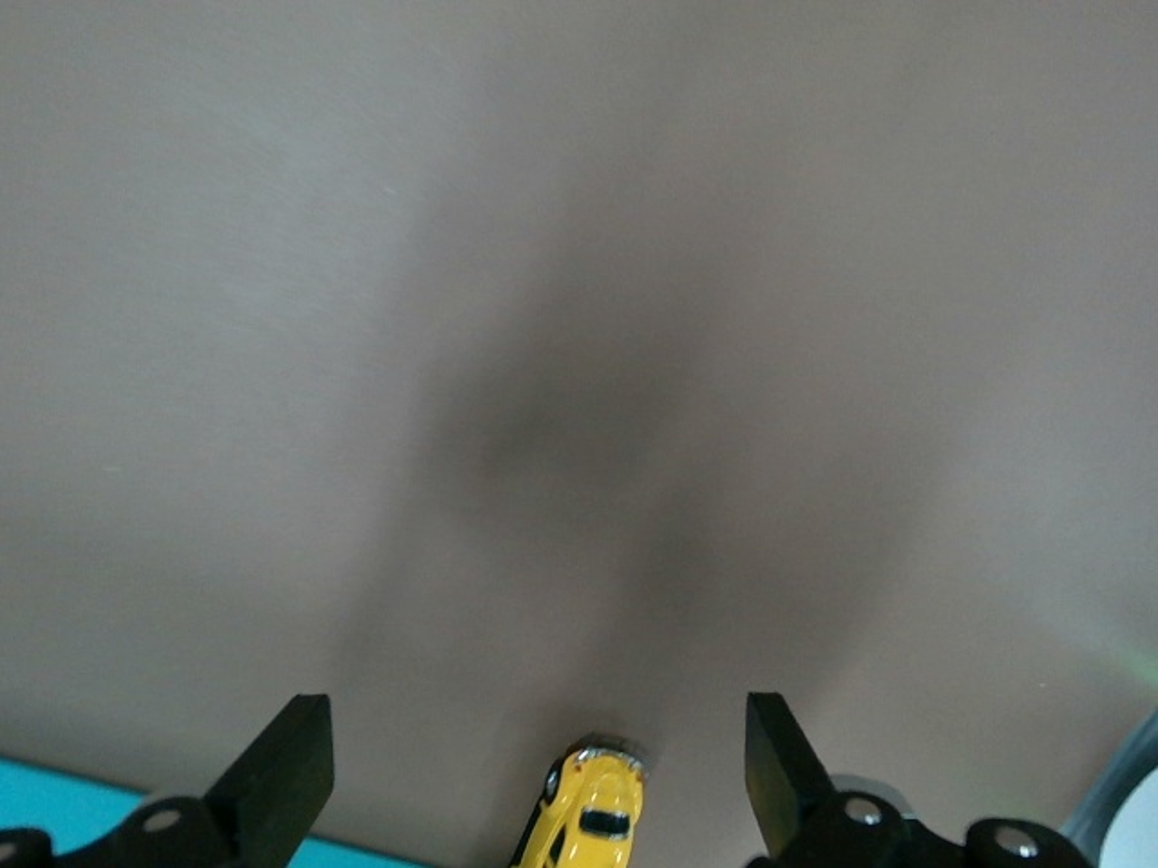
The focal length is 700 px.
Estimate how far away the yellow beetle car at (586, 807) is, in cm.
33.6
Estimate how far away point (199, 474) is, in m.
0.27
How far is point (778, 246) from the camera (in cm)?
30.0
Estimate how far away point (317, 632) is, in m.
0.30
